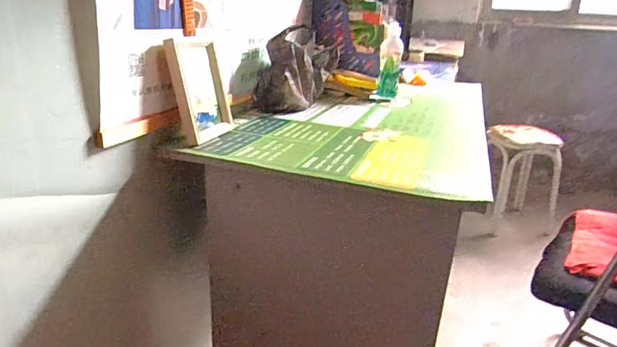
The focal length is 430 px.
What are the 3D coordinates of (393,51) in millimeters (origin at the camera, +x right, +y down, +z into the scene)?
(245, -348, 1226)

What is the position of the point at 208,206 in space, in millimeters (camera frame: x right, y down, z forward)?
(-198, 66, 844)

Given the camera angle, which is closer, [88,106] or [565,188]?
[88,106]

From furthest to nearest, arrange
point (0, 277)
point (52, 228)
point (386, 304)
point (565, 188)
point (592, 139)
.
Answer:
point (565, 188) > point (592, 139) > point (386, 304) > point (52, 228) > point (0, 277)

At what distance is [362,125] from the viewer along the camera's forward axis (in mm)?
1010

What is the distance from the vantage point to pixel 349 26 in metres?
1.348

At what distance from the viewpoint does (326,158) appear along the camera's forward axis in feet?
2.514

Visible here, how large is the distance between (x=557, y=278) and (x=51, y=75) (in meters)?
1.080

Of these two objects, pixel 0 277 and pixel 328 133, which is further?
pixel 328 133

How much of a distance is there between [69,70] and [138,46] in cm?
13.3

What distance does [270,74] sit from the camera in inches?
41.82

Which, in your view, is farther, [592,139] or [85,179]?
[592,139]

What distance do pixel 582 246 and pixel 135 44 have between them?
1.174 metres

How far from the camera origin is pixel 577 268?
95.3 centimetres

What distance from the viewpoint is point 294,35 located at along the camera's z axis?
1250mm

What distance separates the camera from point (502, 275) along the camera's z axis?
1622 mm

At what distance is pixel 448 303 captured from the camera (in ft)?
4.977

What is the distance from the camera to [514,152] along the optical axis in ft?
5.740

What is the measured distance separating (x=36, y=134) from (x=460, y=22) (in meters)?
2.016

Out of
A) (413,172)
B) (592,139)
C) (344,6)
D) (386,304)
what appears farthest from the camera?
(592,139)

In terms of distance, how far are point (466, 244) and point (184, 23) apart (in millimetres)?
1334

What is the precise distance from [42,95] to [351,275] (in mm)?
617

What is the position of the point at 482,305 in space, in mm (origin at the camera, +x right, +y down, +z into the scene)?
(630, 480, 1552)
